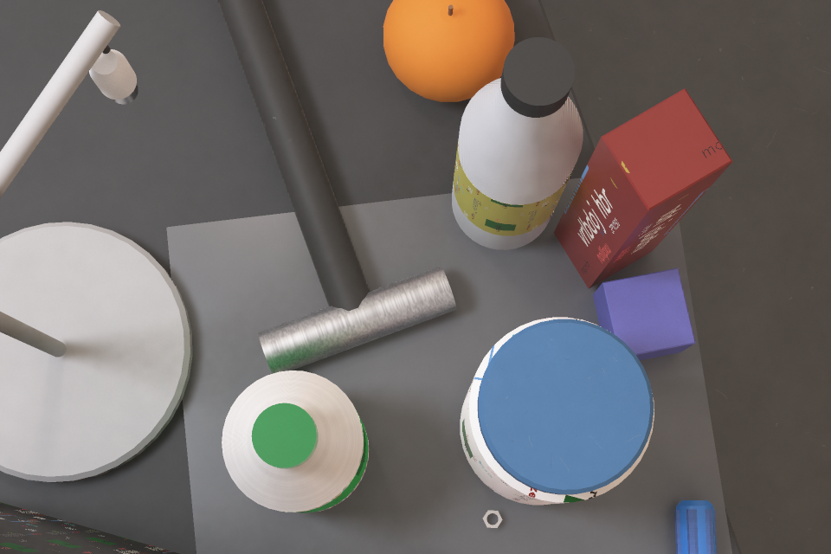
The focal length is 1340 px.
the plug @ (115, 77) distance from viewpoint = 53.4 cm
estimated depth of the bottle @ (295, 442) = 62.2 cm
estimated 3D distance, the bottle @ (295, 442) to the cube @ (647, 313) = 22.1 cm
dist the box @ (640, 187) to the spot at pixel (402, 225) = 22.9 cm
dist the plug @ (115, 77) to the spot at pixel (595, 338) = 24.4 cm
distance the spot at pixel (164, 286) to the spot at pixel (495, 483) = 22.3 cm
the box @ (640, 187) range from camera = 58.2 cm
